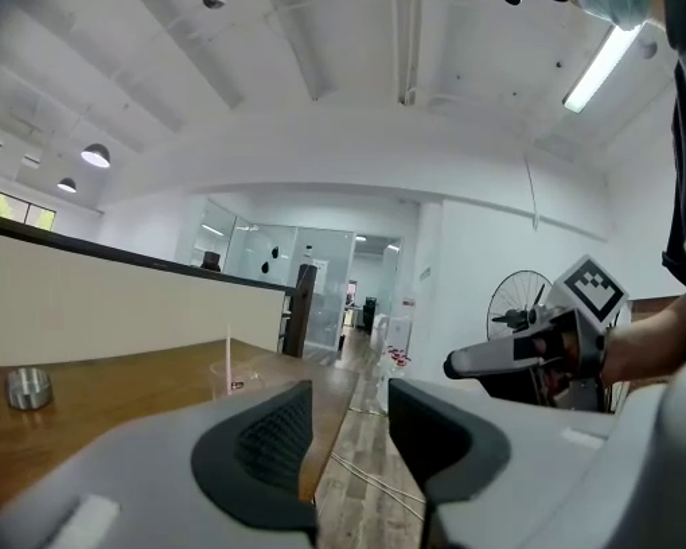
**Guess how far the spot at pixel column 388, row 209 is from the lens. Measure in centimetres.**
The camera is 389 cm from the spot at pixel column 388, row 209.

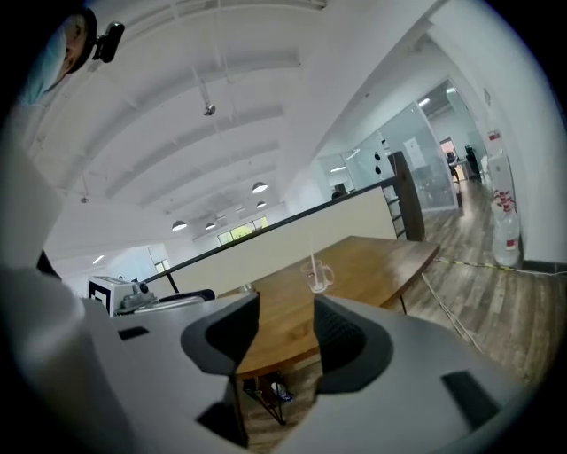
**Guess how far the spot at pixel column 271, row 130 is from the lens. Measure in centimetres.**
The camera is 328 cm from the spot at pixel column 271, row 130.

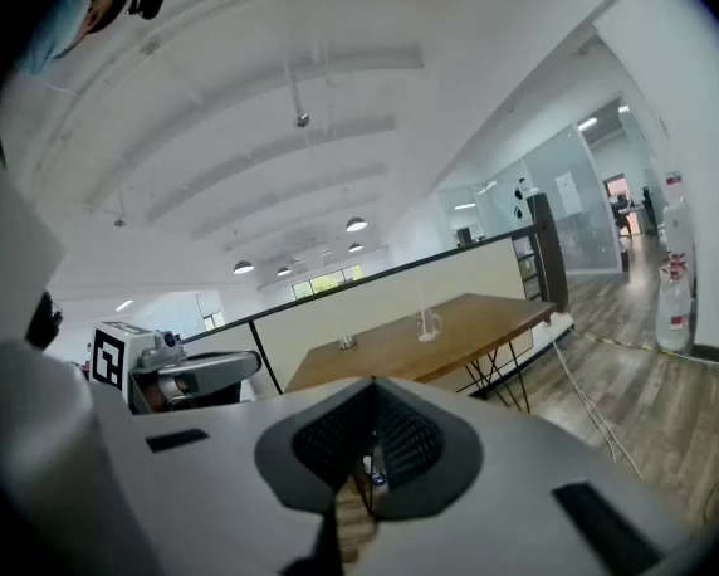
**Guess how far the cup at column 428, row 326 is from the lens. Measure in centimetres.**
The camera is 63 cm from the cup at column 428, row 326.

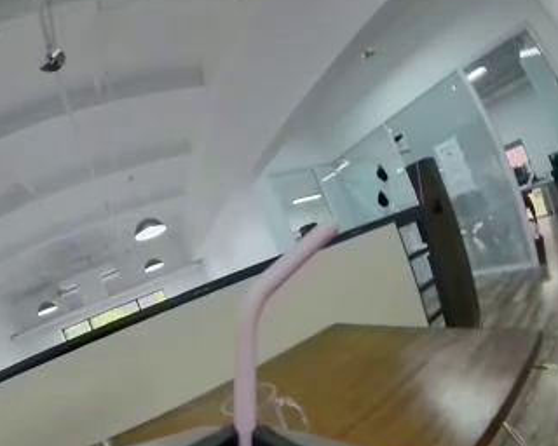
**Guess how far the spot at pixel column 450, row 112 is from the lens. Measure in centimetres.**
The camera is 297 cm from the spot at pixel column 450, row 112.

